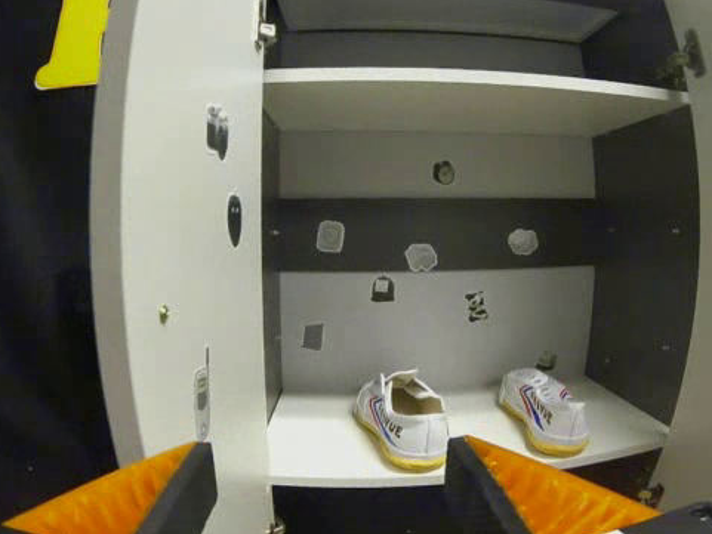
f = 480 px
depth at the spot at pixel (132, 15): 153 millimetres
closer one (the spot at pixel (262, 392), the spot at pixel (412, 358)): the spot at pixel (262, 392)
farther from camera (the spot at pixel (652, 379) vs the spot at pixel (576, 277)): the spot at pixel (576, 277)
the spot at pixel (576, 277) / the spot at pixel (412, 358) distance: 298 millimetres
range to the spot at pixel (600, 36): 579 millimetres
